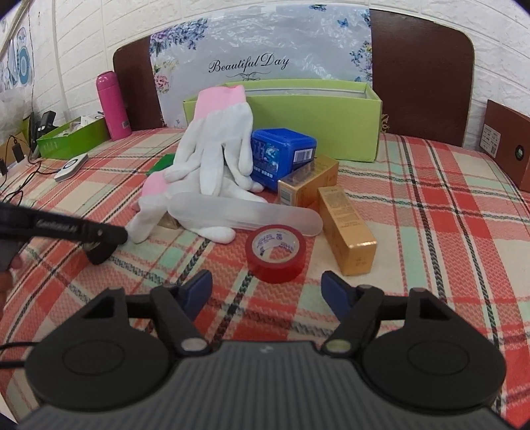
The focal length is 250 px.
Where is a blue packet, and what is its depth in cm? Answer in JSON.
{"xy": [282, 152], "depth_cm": 23.5}
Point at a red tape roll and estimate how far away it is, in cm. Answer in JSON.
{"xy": [275, 253], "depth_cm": 19.4}
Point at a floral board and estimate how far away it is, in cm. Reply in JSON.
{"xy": [258, 46], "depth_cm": 39.3}
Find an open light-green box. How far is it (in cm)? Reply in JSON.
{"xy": [315, 116], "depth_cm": 29.0}
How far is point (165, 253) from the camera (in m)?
0.208
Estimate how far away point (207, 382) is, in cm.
4.2
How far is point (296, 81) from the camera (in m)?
0.404
